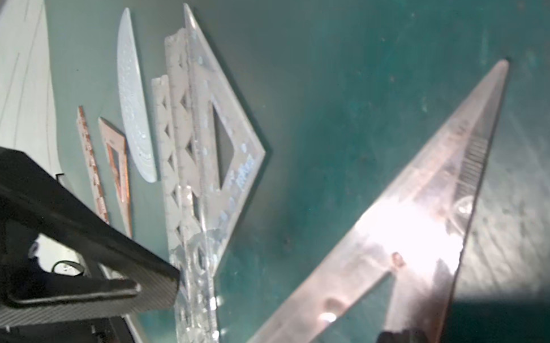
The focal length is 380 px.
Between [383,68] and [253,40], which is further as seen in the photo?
[253,40]

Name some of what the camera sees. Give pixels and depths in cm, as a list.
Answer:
- triangular set square [425, 221]: 9.0 cm

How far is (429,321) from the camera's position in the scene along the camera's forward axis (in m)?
0.093

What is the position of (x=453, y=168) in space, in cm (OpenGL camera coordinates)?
(4.1, 0.0, -8.1)

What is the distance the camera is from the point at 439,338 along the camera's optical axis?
9.1 cm

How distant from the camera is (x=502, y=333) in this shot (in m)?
0.076

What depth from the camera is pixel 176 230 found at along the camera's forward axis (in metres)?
0.251

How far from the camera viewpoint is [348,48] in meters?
0.106

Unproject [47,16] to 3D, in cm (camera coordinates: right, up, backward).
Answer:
(-28.5, 19.4, -60.0)

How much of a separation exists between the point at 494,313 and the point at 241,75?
123 millimetres

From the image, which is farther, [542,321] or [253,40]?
[253,40]

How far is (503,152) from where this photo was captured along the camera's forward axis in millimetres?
70

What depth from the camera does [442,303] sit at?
0.089 metres

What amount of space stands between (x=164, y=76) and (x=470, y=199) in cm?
19.9

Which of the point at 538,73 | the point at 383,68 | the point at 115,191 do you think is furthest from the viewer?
the point at 115,191

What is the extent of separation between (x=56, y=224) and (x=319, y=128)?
11.2 cm

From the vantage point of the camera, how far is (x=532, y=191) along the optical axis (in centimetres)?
6.6

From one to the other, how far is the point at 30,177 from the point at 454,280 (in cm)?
16.3
